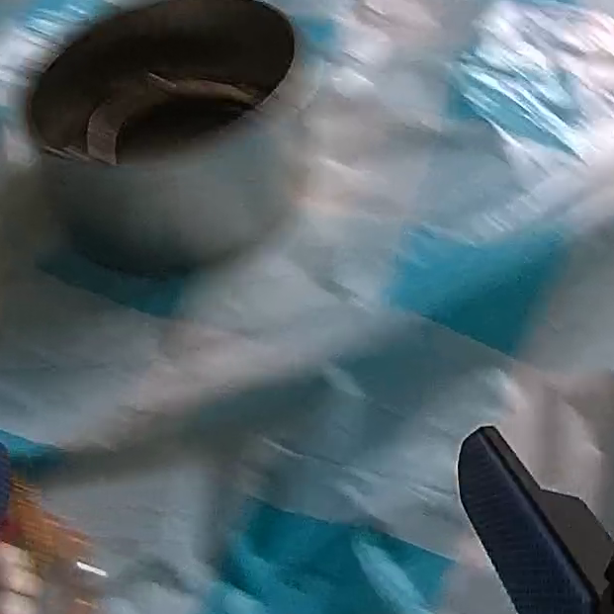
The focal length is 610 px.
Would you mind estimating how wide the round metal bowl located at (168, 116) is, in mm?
about 79 mm
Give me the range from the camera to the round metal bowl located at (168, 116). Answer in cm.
about 22.3 cm
